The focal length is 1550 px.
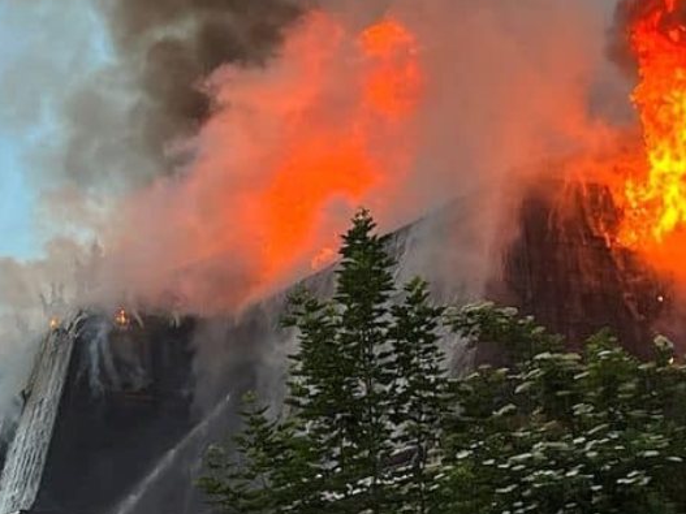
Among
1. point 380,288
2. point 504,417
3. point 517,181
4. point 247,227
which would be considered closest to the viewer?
point 380,288

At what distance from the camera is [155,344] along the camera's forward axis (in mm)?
24632

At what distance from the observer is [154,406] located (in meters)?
24.2

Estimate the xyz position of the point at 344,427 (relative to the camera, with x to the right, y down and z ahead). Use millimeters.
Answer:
(10, 1367, 12380)

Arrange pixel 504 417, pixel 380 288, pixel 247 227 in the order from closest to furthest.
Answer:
pixel 380 288 → pixel 504 417 → pixel 247 227

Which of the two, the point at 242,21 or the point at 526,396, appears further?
the point at 242,21

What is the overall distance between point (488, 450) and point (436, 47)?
386 inches

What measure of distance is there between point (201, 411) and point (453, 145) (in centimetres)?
607

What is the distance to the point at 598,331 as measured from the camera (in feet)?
60.5

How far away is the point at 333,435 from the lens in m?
12.4

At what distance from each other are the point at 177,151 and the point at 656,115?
8808 mm

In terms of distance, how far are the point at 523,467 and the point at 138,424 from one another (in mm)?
11059

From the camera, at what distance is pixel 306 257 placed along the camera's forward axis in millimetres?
23001

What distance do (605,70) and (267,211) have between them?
5610mm

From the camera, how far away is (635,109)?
67.2 ft

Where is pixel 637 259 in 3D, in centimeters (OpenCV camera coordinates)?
(375, 3, 1959)

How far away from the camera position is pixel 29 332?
85.8 ft

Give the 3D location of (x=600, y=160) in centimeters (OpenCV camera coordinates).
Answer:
(336, -126, 2007)

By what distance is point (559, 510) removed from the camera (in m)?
14.1

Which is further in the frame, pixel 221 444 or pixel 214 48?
pixel 214 48

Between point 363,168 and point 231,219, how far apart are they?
2.29 meters

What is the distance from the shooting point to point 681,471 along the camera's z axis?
606 inches

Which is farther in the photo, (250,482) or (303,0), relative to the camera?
(303,0)
